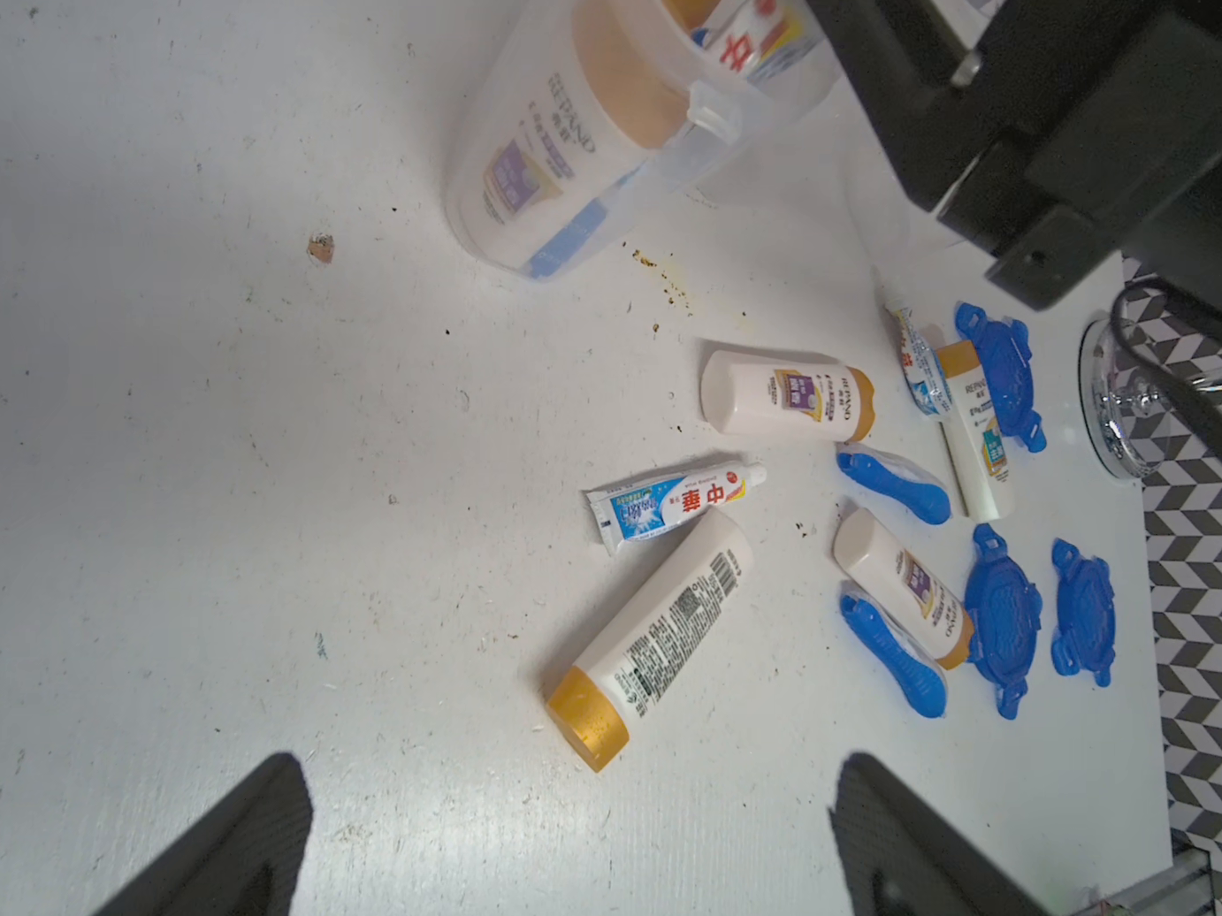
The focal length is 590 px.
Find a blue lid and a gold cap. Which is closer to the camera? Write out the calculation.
Blue lid: pixel (1002, 341), depth ~ 47.0 cm
Gold cap: pixel (590, 721), depth ~ 23.8 cm
Depths: 23.8 < 47.0
Answer: gold cap
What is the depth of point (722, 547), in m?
0.280
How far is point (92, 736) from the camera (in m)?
0.181
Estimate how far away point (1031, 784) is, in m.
0.434
